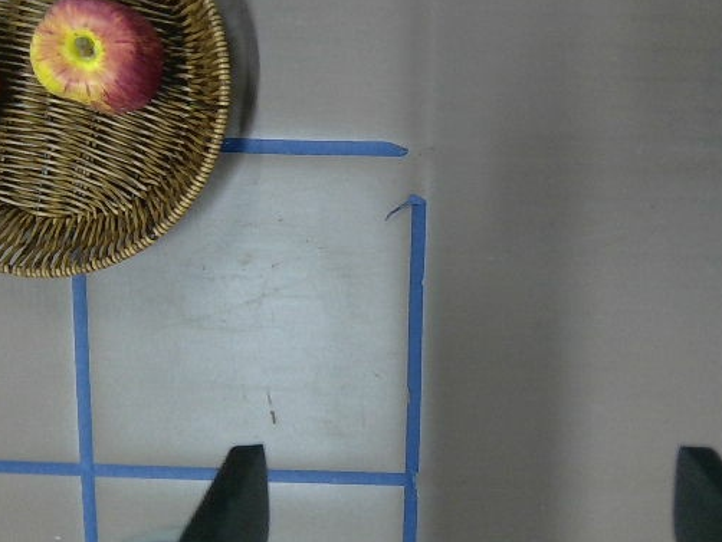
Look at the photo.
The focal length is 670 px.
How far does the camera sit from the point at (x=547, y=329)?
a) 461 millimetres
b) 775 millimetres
a)
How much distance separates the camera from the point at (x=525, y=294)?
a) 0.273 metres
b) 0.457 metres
b)
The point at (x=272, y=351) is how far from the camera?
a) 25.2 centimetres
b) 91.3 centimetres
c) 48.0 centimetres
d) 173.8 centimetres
c)
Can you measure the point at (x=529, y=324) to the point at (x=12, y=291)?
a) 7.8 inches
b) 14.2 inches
b)
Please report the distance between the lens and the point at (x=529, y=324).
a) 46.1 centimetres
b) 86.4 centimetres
a)
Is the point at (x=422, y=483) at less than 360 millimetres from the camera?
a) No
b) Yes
a)
